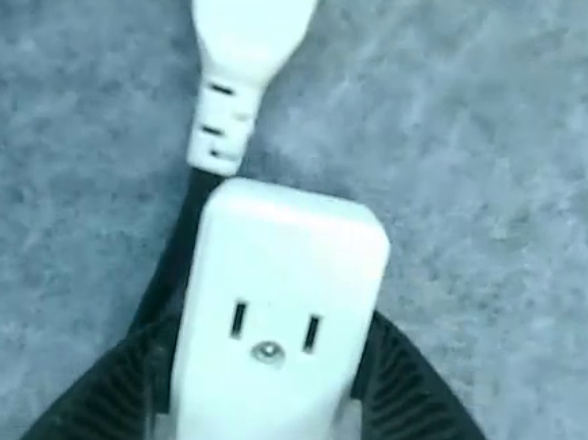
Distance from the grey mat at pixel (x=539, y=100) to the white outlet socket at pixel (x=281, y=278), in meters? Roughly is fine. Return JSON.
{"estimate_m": 0.06}

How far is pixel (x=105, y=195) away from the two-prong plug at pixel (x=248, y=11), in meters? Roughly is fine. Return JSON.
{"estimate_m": 0.04}

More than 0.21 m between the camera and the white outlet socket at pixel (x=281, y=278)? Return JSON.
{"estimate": false}

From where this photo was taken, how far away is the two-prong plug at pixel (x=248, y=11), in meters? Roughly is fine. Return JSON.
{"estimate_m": 0.10}

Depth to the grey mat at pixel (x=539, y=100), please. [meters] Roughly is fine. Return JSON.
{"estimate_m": 0.11}

